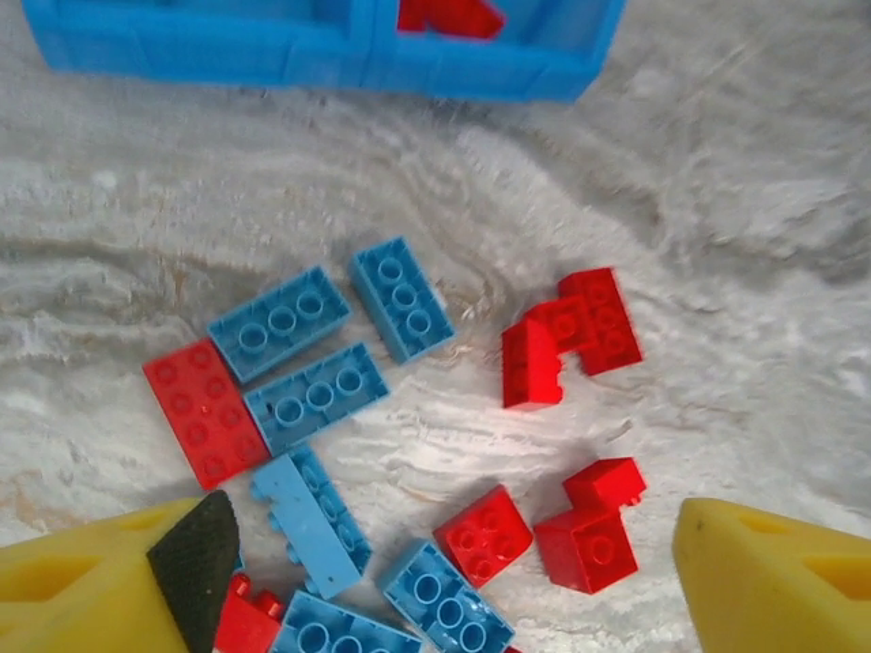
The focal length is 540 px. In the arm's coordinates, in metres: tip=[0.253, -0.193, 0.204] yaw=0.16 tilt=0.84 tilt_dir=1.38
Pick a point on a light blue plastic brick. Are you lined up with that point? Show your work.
Light blue plastic brick: pixel (328, 543)
Spot straight below the gripper: (322, 518)
Gap right in the image ≈ 0.003 m
Gap up in the image ≈ -0.011 m
Image right, in the arm's axes = (cos(yaw), sin(yaw)) = (cos(0.16), sin(0.16)) = (0.987, 0.159)
Image up, in the arm's axes = (-sin(yaw), cos(yaw)) = (-0.159, 0.987)
Move = gap right × image right + gap up × image up = 0.003 × (0.987, 0.159) + (-0.011) × (-0.159, 0.987) = (0.005, -0.010) m
New position = tip + move = (0.253, -0.193) + (0.005, -0.010) = (0.258, -0.203) m
Length of the move = √(0.005² + (-0.010)²) = 0.011 m
Lined up (within 0.02 m)? 0.011 < 0.02, so yes
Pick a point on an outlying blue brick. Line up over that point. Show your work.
Outlying blue brick: pixel (319, 395)
Spot straight below the gripper: (322, 518)
Gap right in the image ≈ -0.004 m
Gap up in the image ≈ 0.057 m
Image right, in the arm's axes = (cos(yaw), sin(yaw)) = (cos(0.16), sin(0.16)) = (0.987, 0.159)
Image up, in the arm's axes = (-sin(yaw), cos(yaw)) = (-0.159, 0.987)
Move = gap right × image right + gap up × image up = -0.004 × (0.987, 0.159) + 0.057 × (-0.159, 0.987) = (-0.013, 0.056) m
New position = tip + move = (0.253, -0.193) + (-0.013, 0.056) = (0.240, -0.137) m
Length of the move = √((-0.013)² + 0.056²) = 0.057 m
Lined up already (within 0.02 m)? 0.057 ≥ 0.02, so no
